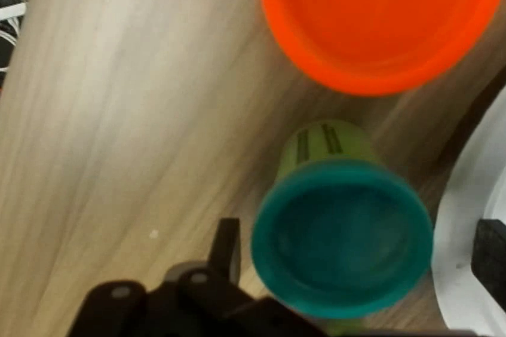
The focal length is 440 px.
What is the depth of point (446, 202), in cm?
15.5
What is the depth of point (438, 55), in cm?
9.6
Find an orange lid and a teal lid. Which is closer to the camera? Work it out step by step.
Orange lid: pixel (379, 17), depth ≈ 9.6 cm
Teal lid: pixel (342, 244), depth ≈ 12.9 cm
Compare the depths: 9.6 < 12.9
Closer to the camera: orange lid
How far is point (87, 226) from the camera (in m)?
0.189
